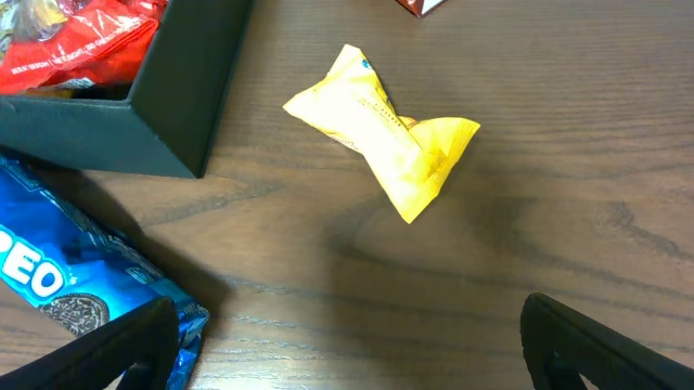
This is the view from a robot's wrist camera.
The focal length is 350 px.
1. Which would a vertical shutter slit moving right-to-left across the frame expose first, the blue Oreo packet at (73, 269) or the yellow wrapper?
the yellow wrapper
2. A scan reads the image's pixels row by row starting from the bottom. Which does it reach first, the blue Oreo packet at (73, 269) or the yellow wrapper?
the blue Oreo packet
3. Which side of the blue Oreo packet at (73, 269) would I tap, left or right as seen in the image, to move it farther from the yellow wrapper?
right
